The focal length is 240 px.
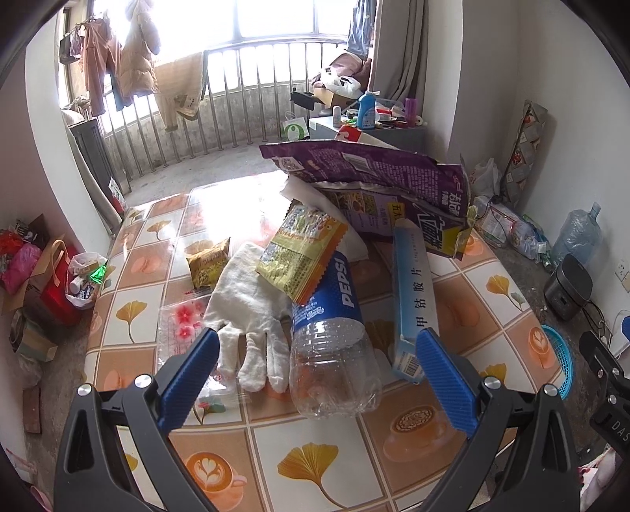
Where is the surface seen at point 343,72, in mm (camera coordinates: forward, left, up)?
(1228, -185, 1282)

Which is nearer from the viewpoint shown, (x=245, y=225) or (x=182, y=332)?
(x=182, y=332)

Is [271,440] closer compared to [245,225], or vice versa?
[271,440]

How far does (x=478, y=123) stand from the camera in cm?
100.2

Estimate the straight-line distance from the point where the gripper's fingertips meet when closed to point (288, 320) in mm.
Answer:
126

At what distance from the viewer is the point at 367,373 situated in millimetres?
158

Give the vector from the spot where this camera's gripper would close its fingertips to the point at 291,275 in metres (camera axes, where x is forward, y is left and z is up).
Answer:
(0.077, 0.020, 0.026)

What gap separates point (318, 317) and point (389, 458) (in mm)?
140

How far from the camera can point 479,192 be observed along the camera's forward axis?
1.208 meters

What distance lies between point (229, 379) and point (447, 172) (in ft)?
0.827

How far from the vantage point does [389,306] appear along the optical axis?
0.260m

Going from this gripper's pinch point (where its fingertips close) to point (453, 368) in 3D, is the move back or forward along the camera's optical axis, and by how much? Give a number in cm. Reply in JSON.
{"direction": "back", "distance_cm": 5.7}

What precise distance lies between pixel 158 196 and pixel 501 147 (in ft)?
8.153

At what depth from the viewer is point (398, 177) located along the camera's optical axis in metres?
0.180

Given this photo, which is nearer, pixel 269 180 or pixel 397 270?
pixel 397 270

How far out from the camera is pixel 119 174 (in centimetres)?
149.8

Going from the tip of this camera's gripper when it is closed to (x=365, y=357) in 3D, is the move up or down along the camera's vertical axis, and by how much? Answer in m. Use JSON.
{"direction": "down", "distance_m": 0.031}

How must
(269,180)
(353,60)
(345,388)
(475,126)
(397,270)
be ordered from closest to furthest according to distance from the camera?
(345,388), (397,270), (269,180), (475,126), (353,60)

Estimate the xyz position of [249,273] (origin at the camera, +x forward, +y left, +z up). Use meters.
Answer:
(0.276, 0.077, -0.009)

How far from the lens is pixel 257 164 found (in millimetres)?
1714

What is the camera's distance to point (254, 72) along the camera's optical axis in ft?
5.304

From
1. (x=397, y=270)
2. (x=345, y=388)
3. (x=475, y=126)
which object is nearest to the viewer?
(x=345, y=388)

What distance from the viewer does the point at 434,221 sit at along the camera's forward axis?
0.761ft

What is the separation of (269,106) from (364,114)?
4.619 ft

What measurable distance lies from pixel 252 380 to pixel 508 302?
1.052 ft

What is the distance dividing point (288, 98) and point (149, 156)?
1460 mm

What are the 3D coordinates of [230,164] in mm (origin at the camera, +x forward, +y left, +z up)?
(1765, 690, 814)
